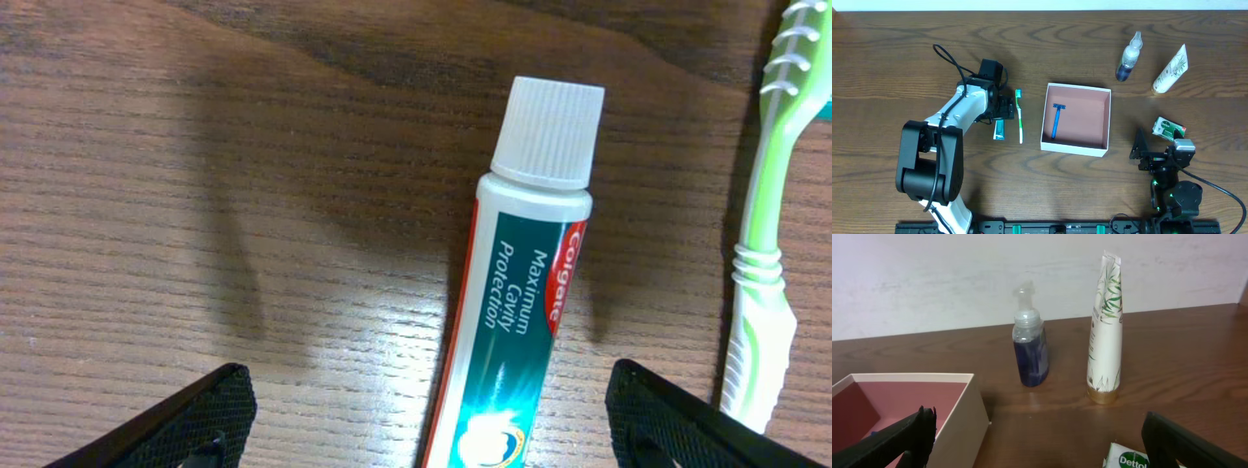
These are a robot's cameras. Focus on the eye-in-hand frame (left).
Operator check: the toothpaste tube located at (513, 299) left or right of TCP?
I'd say right.
